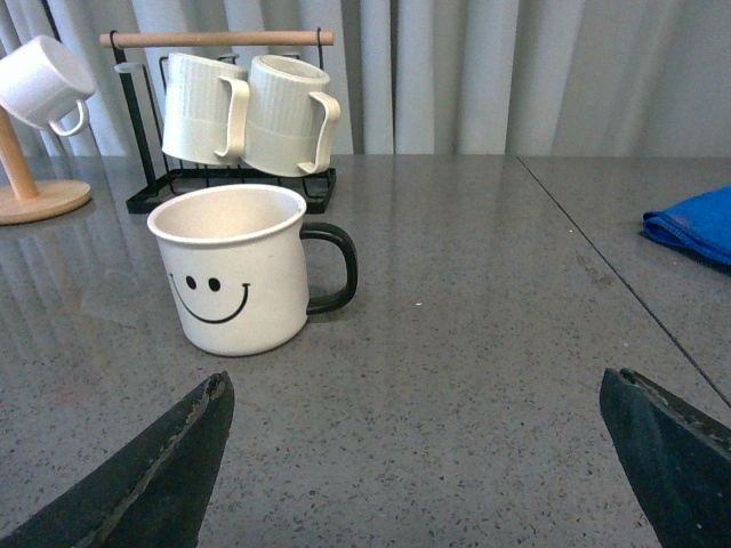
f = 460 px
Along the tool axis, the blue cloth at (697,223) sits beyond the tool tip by 29.8 centimeters.
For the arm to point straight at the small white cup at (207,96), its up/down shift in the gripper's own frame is 0.5 centimeters up.
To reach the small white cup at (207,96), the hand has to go left.
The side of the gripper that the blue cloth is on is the right.
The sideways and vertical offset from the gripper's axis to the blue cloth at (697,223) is 28.6 centimeters right and 8.8 centimeters down.
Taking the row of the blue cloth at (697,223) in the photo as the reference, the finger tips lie below it.
